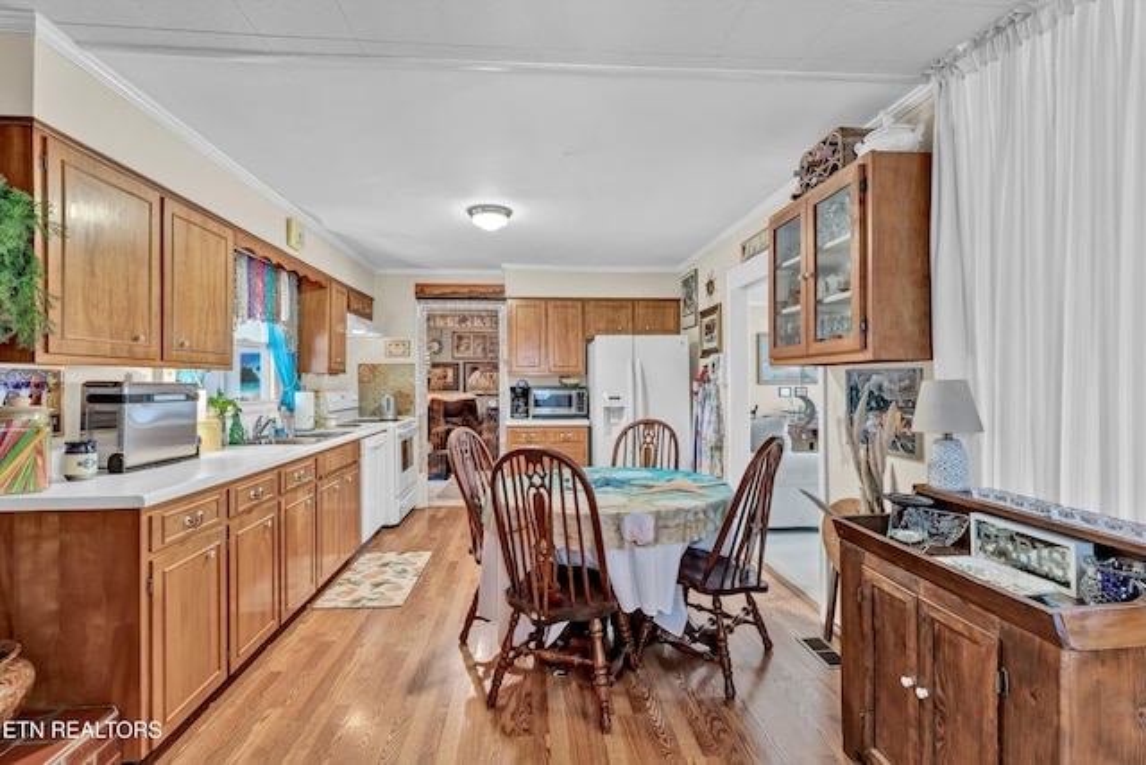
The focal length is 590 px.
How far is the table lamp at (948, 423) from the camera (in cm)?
191.0
